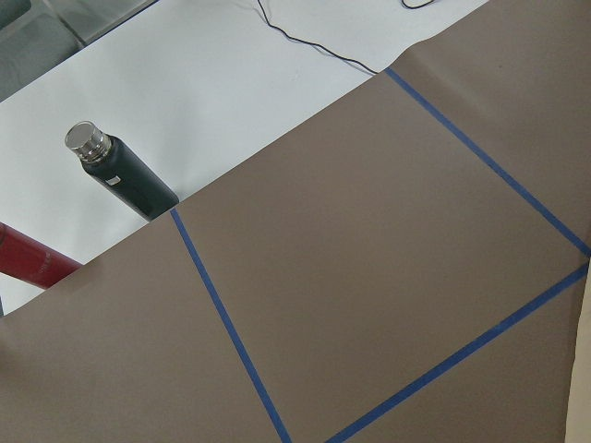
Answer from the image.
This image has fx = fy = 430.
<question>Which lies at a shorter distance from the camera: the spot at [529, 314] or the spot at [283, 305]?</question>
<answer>spot at [529, 314]</answer>
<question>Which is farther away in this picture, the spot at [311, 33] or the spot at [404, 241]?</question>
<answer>spot at [311, 33]</answer>
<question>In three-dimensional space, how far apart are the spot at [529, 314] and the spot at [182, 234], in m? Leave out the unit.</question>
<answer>0.467</answer>
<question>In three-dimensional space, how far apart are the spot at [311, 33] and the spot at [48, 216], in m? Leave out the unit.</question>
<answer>0.662</answer>
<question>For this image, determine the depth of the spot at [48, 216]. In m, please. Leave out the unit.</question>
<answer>0.871</answer>
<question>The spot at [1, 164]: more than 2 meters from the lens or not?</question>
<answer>No.</answer>
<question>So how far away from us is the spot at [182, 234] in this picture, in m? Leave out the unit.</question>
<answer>0.641</answer>
